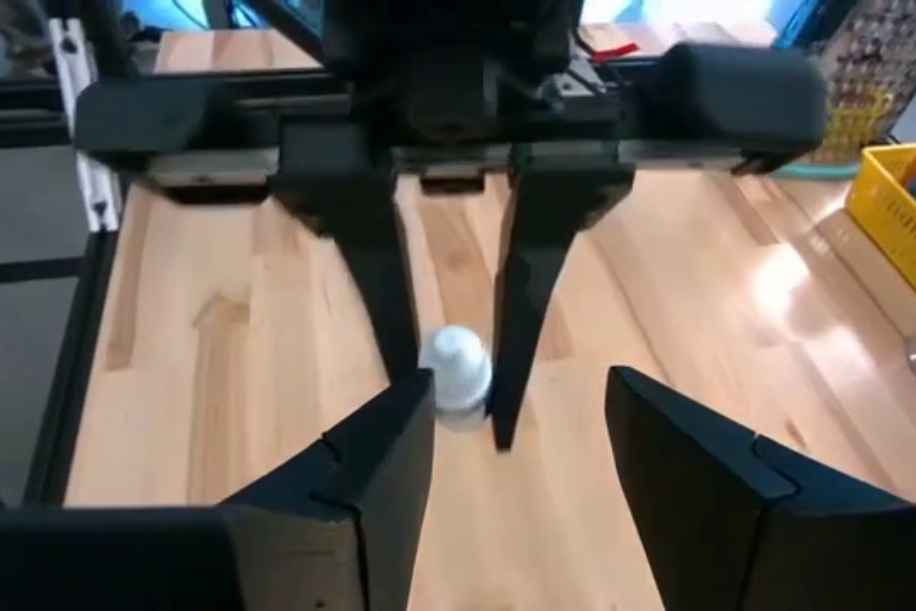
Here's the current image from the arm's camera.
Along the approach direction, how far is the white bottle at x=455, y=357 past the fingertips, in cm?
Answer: about 1.3 cm
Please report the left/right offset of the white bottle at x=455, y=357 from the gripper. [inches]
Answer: left: 0.6 in
